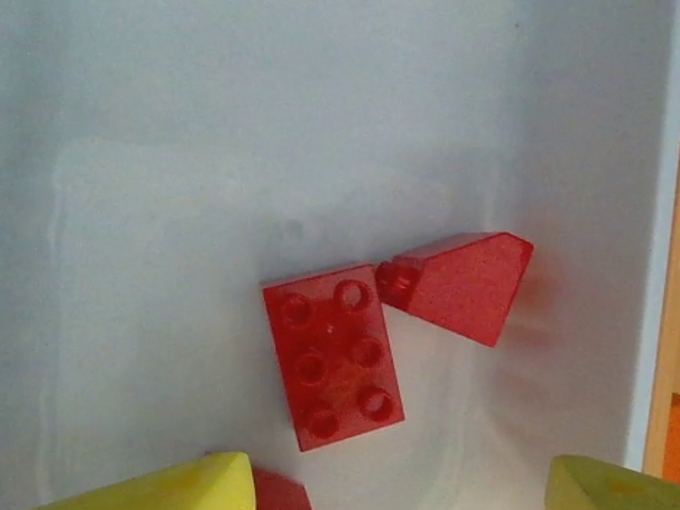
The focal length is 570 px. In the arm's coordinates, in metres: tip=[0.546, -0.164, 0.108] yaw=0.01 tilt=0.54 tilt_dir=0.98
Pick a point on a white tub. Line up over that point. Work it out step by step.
White tub: at (177, 118)
Going straight down, the gripper lands at: (323, 389)
Error right in the image ≈ -0.038 m
Error up in the image ≈ 0.077 m
Image right, in the arm's axes = (cos(yaw), sin(yaw)) = (cos(0.01), sin(0.01)) = (1.000, 0.010)
Image up, in the arm's axes = (-sin(yaw), cos(yaw)) = (-0.010, 1.000)
Move = error right × image right + error up × image up = -0.038 × (1.000, 0.010) + 0.077 × (-0.010, 1.000) = (-0.039, 0.077) m
Goal = tip + move = (0.546, -0.164) + (-0.039, 0.077) = (0.507, -0.087) m
Distance to move = √((-0.039)² + 0.077²) = 0.086 m
Lined up to begin with (within 0.02 m)? 0.086 ≥ 0.02, so no
